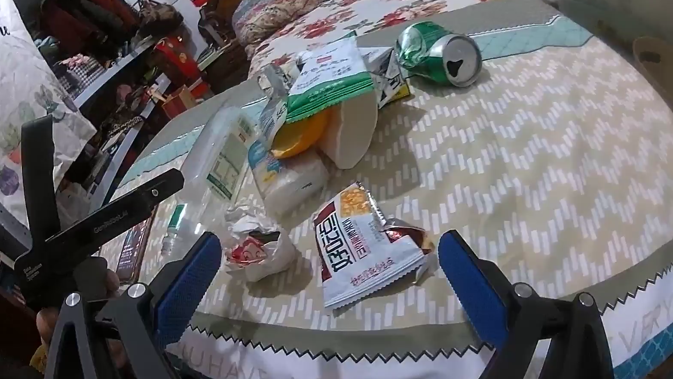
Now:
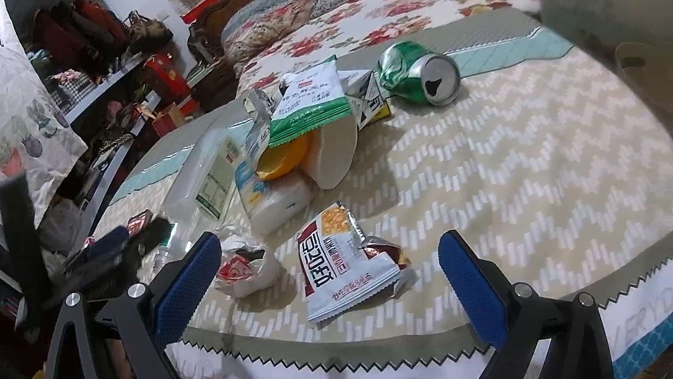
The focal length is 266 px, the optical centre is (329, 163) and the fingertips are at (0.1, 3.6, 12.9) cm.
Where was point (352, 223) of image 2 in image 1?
[372, 204]
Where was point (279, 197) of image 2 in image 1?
[295, 176]
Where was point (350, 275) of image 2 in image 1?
[371, 259]
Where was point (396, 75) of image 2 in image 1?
[416, 55]
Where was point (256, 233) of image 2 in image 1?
[270, 214]
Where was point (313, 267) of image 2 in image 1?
[331, 251]
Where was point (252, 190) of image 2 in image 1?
[267, 169]
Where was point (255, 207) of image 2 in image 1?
[269, 187]
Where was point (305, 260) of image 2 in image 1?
[322, 242]
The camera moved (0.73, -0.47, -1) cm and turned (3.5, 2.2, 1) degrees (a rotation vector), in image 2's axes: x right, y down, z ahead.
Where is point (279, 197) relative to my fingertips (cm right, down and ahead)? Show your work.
Match in image 1: (295, 176)
Lens distortion: small
With the camera's turn undone = (295, 176) rotated by (-3.5, -2.2, -1) degrees = (285, 193)
Disparity in x = 285 - 279 = 6 px, too small to triangulate
Estimated depth: about 23.3 cm
Right of the camera: about -4.5 cm
Down from the camera: about 3.1 cm
From the fingertips = (right, down, depth) - fingertips = (-4.5, 3.1, 23.3) - (0.1, 3.6, 12.9) = (-4.6, -0.5, 10.4) cm
Between the fingers? no
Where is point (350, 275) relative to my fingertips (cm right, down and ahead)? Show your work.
Match in image 1: (371, 259)
Lens distortion: small
With the camera's turn undone = (371, 259) rotated by (-3.5, -2.2, -1) degrees = (363, 277)
Disparity in x = 363 - 350 = 13 px
Pixels from centre = 363 - 329 = 34 px
Depth = (focal length * move right - pixels from centre * move ahead) / disparity = (266 * 0.73 - 34 * (-1)) / 13 = (194.18 - (-34)) / 13 = 228.18 / 13 = 17.6 cm
Right of the camera: about 1.5 cm
Down from the camera: about 7.9 cm
From the fingertips = (right, down, depth) - fingertips = (1.5, 7.9, 17.6) - (0.1, 3.6, 12.9) = (1.4, 4.3, 4.7) cm
Between the fingers? no
